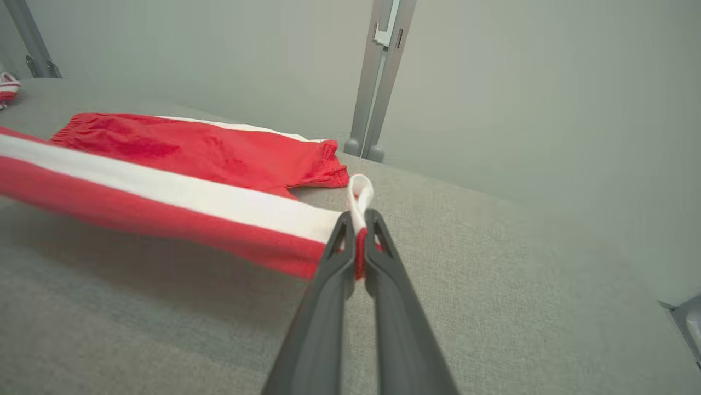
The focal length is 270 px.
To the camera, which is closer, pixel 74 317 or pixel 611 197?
pixel 74 317

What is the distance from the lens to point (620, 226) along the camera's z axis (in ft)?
2.159

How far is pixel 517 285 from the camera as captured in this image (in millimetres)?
279

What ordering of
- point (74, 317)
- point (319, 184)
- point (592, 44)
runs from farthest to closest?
1. point (592, 44)
2. point (319, 184)
3. point (74, 317)

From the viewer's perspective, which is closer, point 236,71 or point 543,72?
point 543,72

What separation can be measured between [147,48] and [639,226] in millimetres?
1333

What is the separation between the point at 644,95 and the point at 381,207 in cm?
59.1

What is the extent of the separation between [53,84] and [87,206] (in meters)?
0.472

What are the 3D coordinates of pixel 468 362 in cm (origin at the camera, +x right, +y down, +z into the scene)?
(9.3, 13.0, 20.9)

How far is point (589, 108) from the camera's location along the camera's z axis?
1.740 feet

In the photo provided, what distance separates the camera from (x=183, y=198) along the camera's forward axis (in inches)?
5.48

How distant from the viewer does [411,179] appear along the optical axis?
0.395m

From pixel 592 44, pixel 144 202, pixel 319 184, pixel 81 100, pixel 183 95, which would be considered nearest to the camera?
pixel 144 202

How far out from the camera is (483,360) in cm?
21.3

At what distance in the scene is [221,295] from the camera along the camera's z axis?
8.20 inches

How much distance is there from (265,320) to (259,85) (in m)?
0.617

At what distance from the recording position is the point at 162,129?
0.296 metres

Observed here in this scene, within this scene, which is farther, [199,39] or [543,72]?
[199,39]

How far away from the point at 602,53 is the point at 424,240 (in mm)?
522

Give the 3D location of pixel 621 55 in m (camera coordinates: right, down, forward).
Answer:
(0.497, -0.257, 0.466)

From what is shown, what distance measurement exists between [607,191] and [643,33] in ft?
1.116

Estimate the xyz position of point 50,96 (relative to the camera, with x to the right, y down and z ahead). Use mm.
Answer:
(-450, -151, 381)

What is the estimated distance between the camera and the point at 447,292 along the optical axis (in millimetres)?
254
